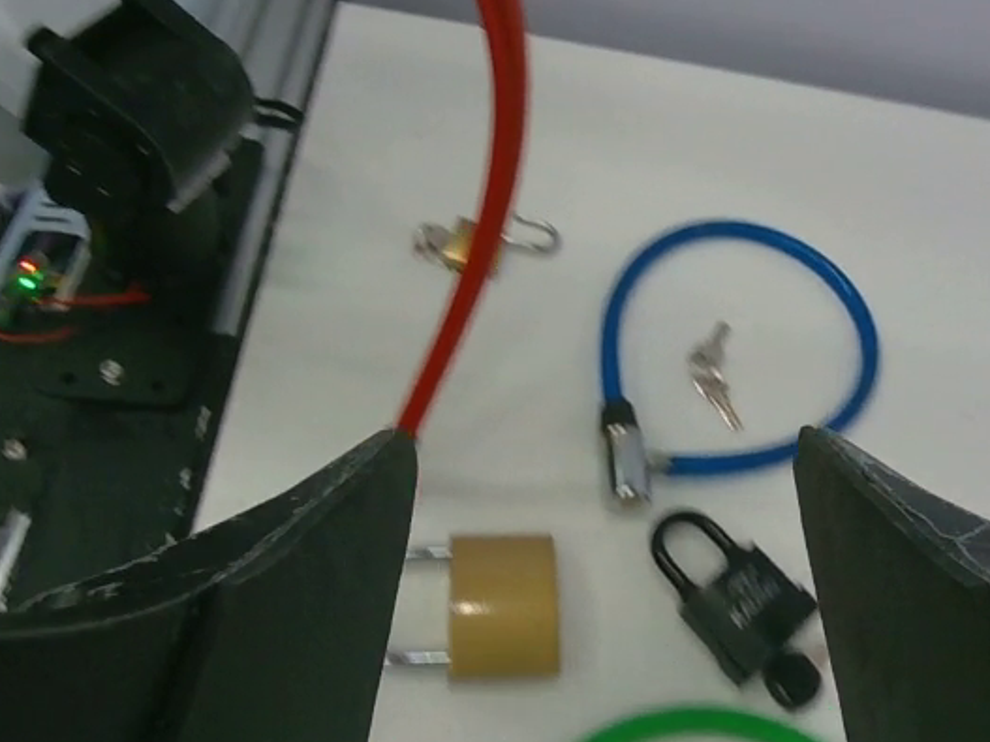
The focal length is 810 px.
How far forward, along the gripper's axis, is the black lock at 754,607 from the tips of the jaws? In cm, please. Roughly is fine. The black lock at 754,607: 7 cm.
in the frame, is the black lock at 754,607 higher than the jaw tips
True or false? False.
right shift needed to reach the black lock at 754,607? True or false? True
